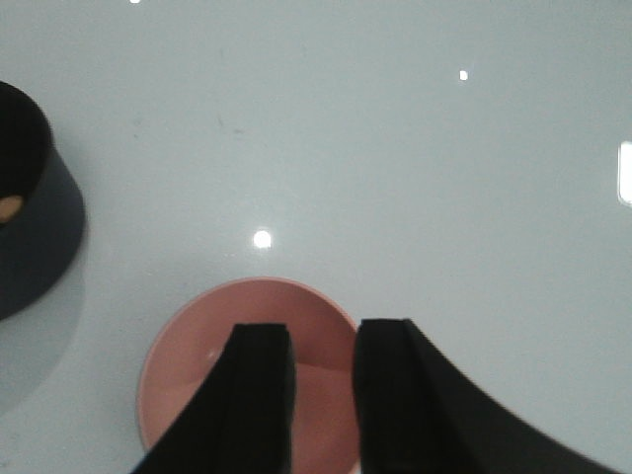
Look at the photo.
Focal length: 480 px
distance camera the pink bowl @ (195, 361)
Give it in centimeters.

31.5 centimeters

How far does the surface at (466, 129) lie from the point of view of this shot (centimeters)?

48.3 centimeters

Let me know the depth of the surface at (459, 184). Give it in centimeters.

44.3 centimeters

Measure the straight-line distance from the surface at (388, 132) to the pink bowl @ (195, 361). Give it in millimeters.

283 millimeters

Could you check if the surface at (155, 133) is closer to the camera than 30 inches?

yes

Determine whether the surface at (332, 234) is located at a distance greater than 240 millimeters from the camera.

yes

